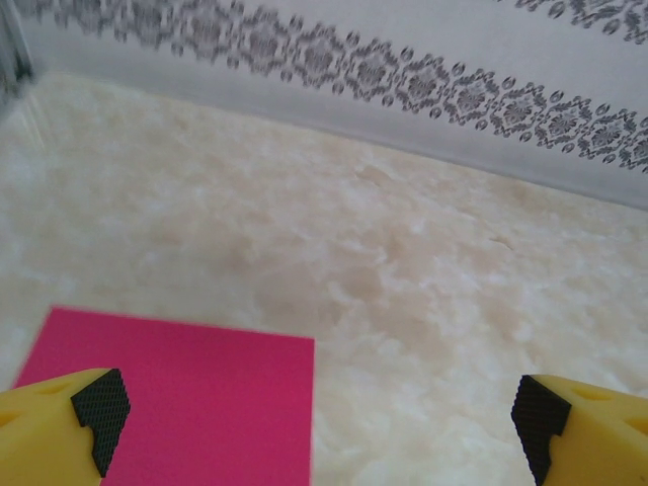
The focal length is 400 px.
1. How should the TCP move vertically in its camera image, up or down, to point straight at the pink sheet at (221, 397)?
down
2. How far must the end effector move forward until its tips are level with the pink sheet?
13 centimetres
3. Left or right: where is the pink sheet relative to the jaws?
left
